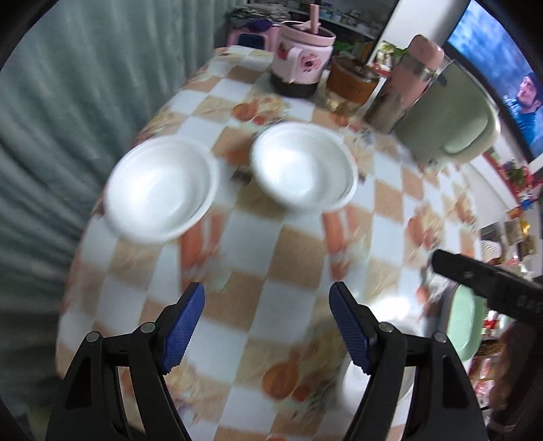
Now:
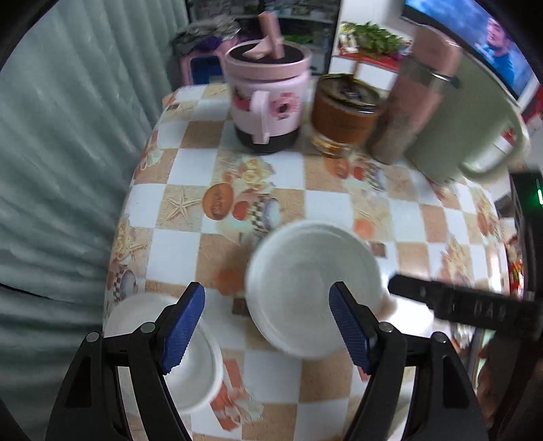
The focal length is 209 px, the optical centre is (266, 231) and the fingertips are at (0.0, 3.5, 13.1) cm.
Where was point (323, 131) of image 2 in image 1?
[333, 88]
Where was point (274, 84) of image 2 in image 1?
[307, 46]
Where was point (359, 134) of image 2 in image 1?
[358, 95]
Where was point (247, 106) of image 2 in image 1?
[285, 56]
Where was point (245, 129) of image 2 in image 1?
[278, 73]
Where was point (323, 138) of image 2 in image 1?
[332, 95]
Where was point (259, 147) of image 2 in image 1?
[284, 88]
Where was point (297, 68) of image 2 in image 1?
[326, 41]
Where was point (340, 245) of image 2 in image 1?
[329, 152]
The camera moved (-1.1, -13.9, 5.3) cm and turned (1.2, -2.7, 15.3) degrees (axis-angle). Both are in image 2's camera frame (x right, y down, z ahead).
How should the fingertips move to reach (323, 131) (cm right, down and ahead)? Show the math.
Same point in image 1: (333, 88)
Lens distortion: too large to triangulate
Depth ~ 23.7 cm
Right of the camera ~ 7.3 cm
Down from the camera ~ -12.7 cm
From the fingertips = (right, down, depth) - fingertips = (7.3, -12.7, 23.7) - (0.0, 3.5, 13.1) = (7.3, -16.2, 10.6) cm
Between the fingers? no
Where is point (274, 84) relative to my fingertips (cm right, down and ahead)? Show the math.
Same point in image 1: (307, 46)
Lens distortion: too large to triangulate
Depth ~ 17.2 cm
Right of the camera ~ 0.7 cm
Down from the camera ~ -14.7 cm
From the fingertips = (right, down, depth) - fingertips = (0.7, -14.7, 17.2) - (0.0, 3.5, 13.1) = (0.7, -18.2, 4.1) cm
Between the fingers? no
